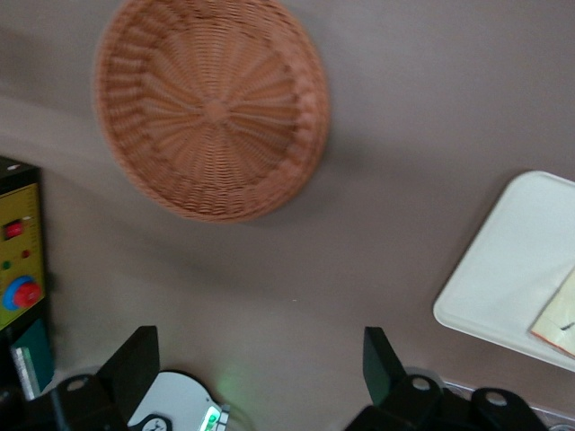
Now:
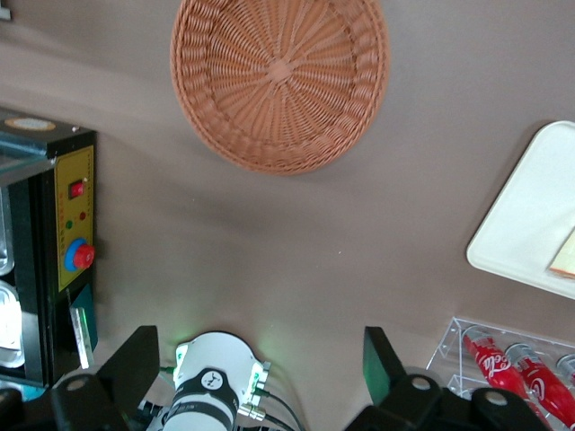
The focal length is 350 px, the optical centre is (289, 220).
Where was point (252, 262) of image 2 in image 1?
[204, 304]
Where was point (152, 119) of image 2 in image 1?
[93, 158]
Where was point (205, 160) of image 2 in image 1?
[149, 200]
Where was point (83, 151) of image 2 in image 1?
[20, 191]
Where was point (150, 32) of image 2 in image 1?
[85, 70]
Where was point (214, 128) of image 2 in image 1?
[149, 172]
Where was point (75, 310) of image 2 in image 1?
[18, 349]
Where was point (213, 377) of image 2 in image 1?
[156, 425]
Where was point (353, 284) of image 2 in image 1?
[311, 333]
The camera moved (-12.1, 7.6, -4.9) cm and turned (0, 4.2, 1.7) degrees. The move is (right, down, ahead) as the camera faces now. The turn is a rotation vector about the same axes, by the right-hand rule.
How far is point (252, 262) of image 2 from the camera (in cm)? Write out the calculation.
Same point in image 1: (204, 304)
Lens distortion: small
Corrected for the turn = (204, 304) rotated by (0, -4.2, -1.7) degrees = (179, 309)
Parallax in x = 179 − 252 = -73 px
Pixels from centre = 179 − 289 = -110 px
Depth = (focal length × move right − pixels from centre × move ahead) / parallax = (350 × (-12.1) − (-110) × (-4.9)) / (-73) = (-4235 − 539) / (-73) = -4774 / (-73) = 65.4 cm
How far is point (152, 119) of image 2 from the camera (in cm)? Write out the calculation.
Same point in image 1: (93, 158)
Lens distortion: small
Corrected for the turn = (93, 158) rotated by (0, -4.2, -1.7) degrees = (56, 162)
Parallax in x = 56 − 152 = -96 px
Pixels from centre = 56 − 289 = -233 px
Depth = (focal length × move right − pixels from centre × move ahead) / parallax = (350 × (-12.1) − (-233) × (-4.9)) / (-96) = (-4235 − 1141.7) / (-96) = -5376.7 / (-96) = 56.0 cm
